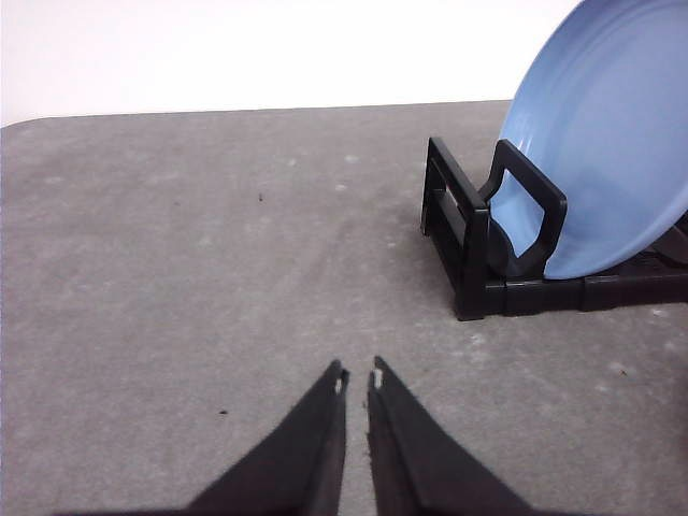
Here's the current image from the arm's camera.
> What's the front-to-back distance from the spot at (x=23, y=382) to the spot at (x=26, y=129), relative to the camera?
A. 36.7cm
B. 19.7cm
A
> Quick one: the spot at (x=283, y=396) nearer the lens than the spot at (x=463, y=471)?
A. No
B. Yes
A
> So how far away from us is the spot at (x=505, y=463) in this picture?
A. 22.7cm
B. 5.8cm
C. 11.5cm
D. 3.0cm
A
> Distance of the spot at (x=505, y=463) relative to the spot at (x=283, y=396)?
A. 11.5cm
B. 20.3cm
A
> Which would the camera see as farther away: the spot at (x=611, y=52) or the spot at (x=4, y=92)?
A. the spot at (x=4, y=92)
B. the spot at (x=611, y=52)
A
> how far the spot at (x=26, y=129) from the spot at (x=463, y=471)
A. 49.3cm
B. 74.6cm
B
